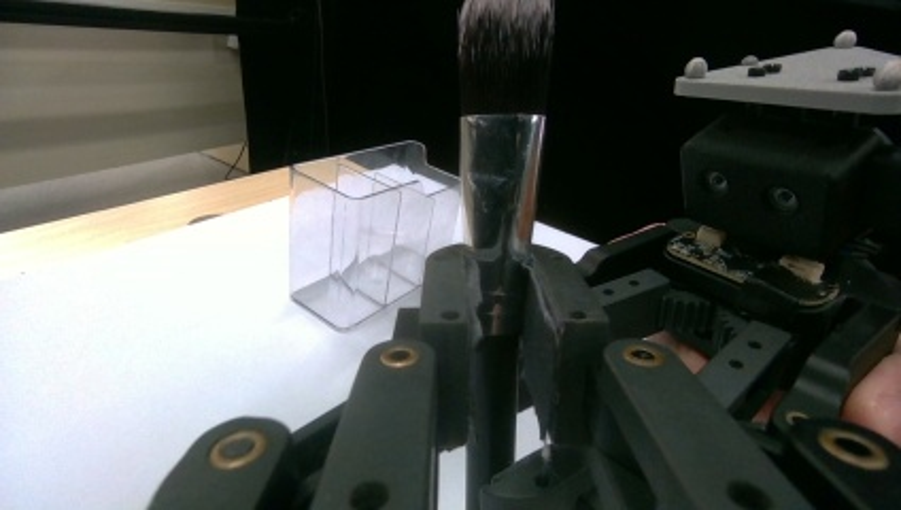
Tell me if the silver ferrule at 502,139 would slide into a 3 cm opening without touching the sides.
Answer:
yes
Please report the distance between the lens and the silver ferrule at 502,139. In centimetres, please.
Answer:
8.0
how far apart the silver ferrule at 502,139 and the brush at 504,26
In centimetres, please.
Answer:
1.8
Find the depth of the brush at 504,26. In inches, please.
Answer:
3.0
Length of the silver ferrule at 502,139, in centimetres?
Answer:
4.0
